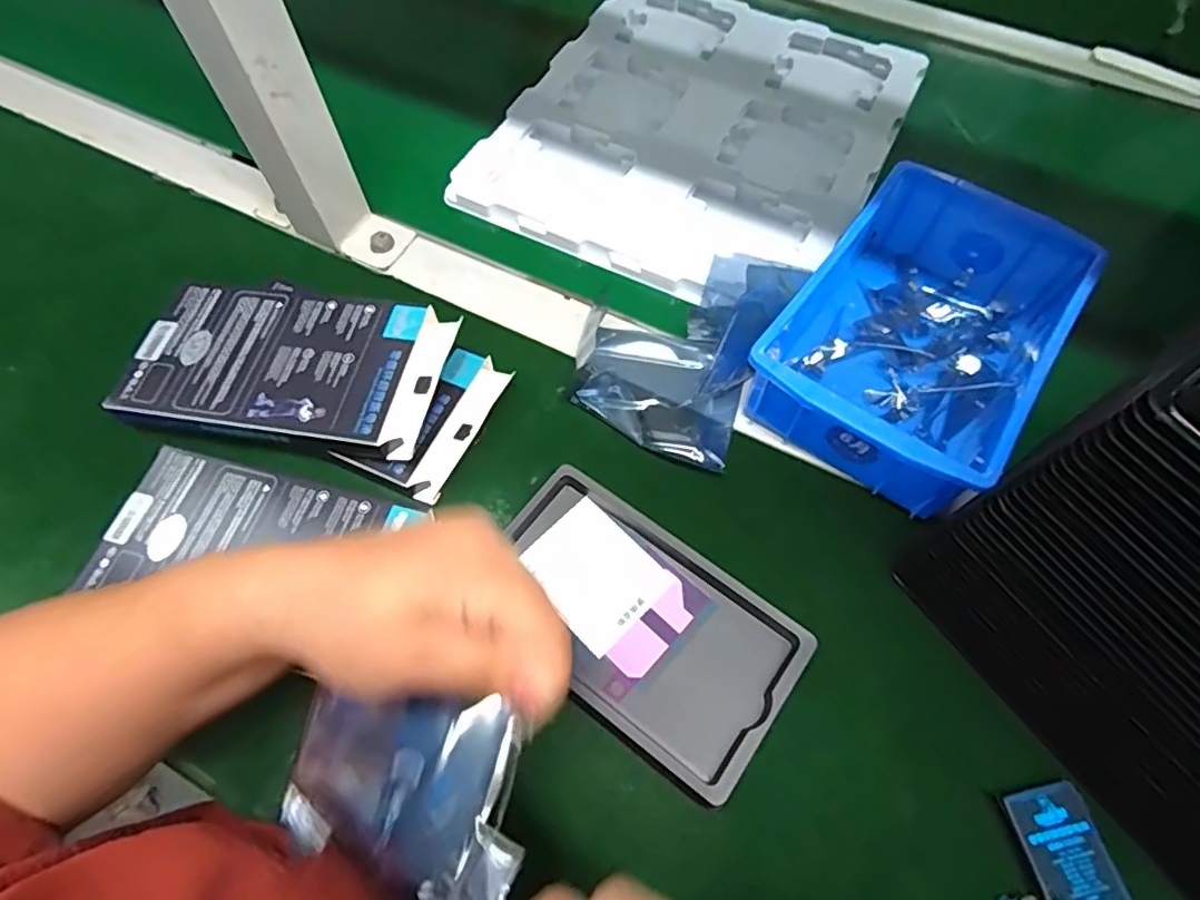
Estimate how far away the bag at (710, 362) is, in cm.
39.3
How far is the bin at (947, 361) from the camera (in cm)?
37.7
